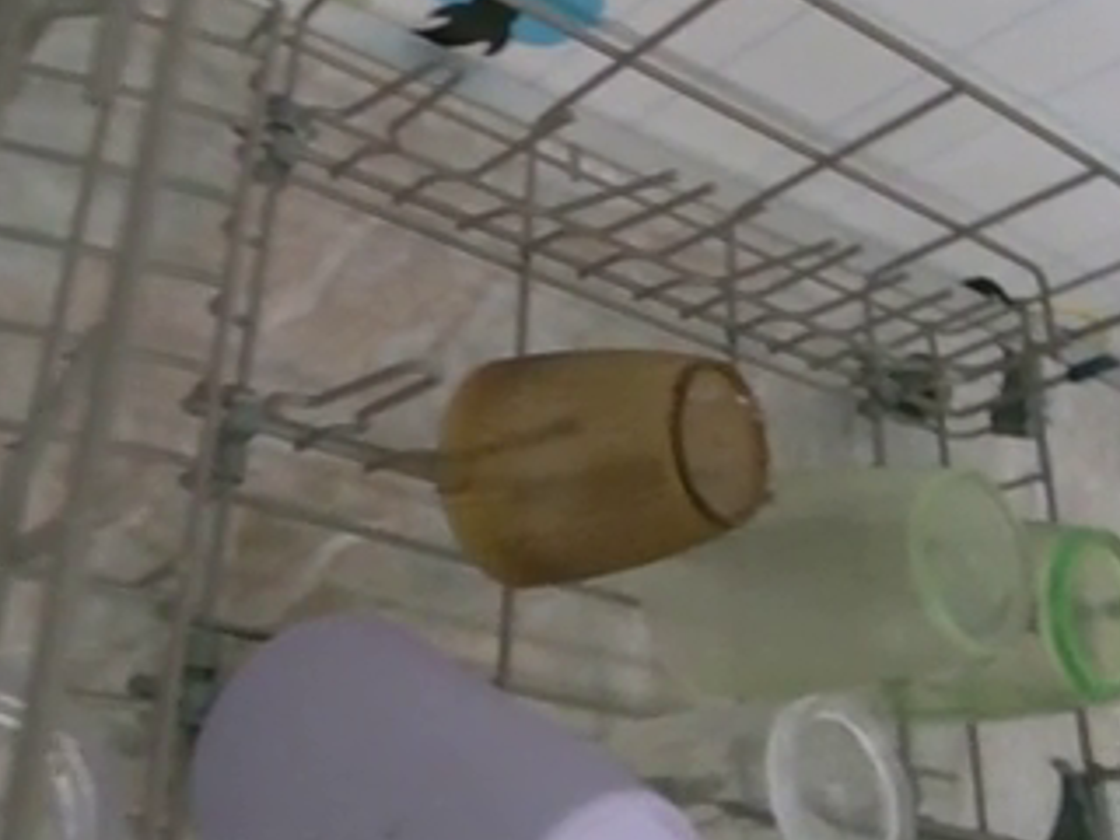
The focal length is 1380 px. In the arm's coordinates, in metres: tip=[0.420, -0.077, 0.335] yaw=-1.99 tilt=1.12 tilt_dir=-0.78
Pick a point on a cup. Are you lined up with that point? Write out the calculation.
Cup: at (386, 806)
Spot straight below the gripper: (28, 835)
Error right in the picture ≈ 0.122 m
Error up in the picture ≈ 0.025 m
Picture right, in the arm's axes = (cos(yaw), sin(yaw)) = (cos(-1.99), sin(-1.99)) = (-0.407, -0.913)
Picture up, in the arm's axes = (-sin(yaw), cos(yaw)) = (0.913, -0.407)
Move = error right × picture right + error up × picture up = 0.122 × (-0.407, -0.913) + 0.025 × (0.913, -0.407) = (-0.027, -0.122) m
New position = tip + move = (0.420, -0.077) + (-0.027, -0.122) = (0.393, -0.199) m
Distance to move = √((-0.027)² + (-0.122)²) = 0.125 m
Lined up (within 0.02 m)? 0.125 ≥ 0.02, so no
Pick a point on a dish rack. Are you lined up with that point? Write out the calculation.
Dish rack: at (145, 509)
Spot straight below the gripper: (28, 835)
Error right in the picture ≈ 0.102 m
Error up in the picture ≈ 0.123 m
Picture right, in the arm's axes = (cos(yaw), sin(yaw)) = (cos(-1.99), sin(-1.99)) = (-0.407, -0.913)
Picture up, in the arm's axes = (-sin(yaw), cos(yaw)) = (0.913, -0.407)
Move = error right × picture right + error up × picture up = 0.102 × (-0.407, -0.913) + 0.123 × (0.913, -0.407) = (0.071, -0.143) m
New position = tip + move = (0.420, -0.077) + (0.071, -0.143) = (0.491, -0.220) m
Distance to move = √(0.071² + (-0.143)²) = 0.160 m
Lined up (within 0.02 m)? 0.160 ≥ 0.02, so no
